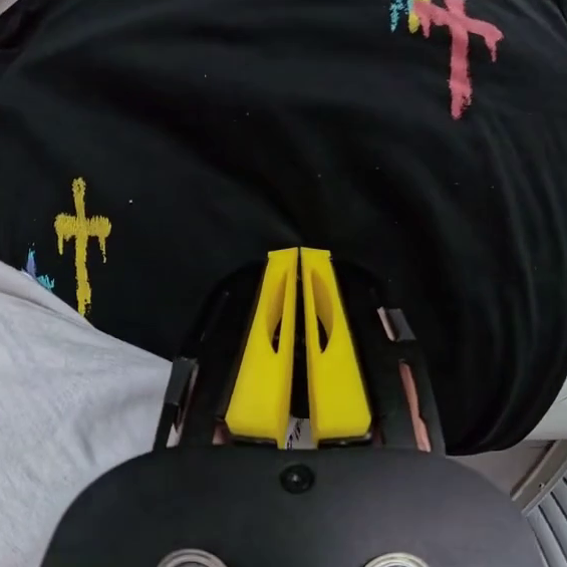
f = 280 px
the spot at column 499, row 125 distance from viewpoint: 154 mm
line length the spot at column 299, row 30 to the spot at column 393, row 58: 74 mm
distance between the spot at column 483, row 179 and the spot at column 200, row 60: 233 mm
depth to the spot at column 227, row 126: 178 mm
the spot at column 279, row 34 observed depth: 159 mm
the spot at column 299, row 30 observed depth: 157 mm
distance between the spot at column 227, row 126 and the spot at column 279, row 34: 85 mm
